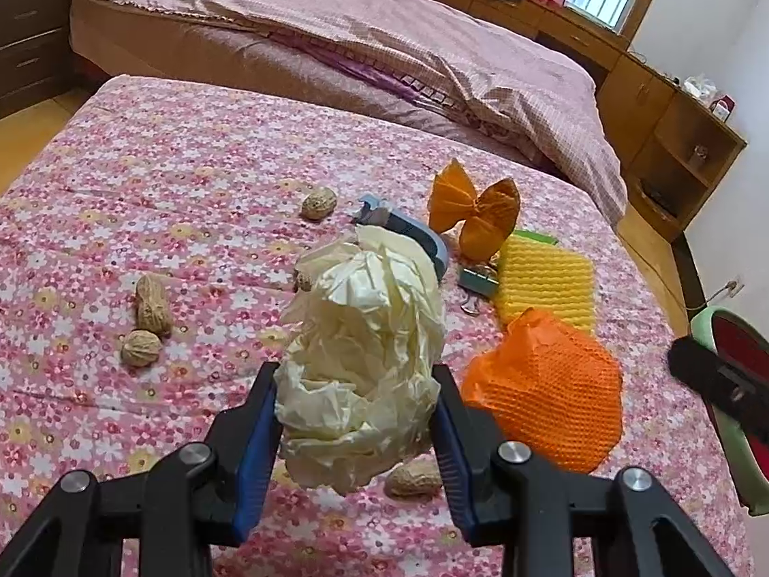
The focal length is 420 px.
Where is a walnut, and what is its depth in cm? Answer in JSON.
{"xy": [142, 348], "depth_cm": 16.6}
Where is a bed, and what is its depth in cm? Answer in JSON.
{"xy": [332, 21], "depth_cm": 89.9}
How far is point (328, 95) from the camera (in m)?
0.837
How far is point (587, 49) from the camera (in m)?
2.372
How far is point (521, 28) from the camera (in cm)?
252.8
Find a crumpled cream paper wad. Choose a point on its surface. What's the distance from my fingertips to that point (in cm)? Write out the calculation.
Where the fingertips would meet: pixel (360, 376), depth ≈ 13.1 cm
Crumpled cream paper wad: pixel (366, 362), depth ≈ 9.7 cm
Forward = object depth - fingertip depth = 9.7 - 13.1 = -3.4 cm
Right of the fingertips ≈ 0.2 cm
Down from the fingertips ≈ -1.2 cm
Distance = sqrt(forward^2 + right^2 + down^2) = sqrt((-3.4)^2 + 0.2^2 + (-1.2)^2) = 3.6 cm
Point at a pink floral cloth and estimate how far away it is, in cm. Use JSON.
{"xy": [59, 430], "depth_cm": 13.3}
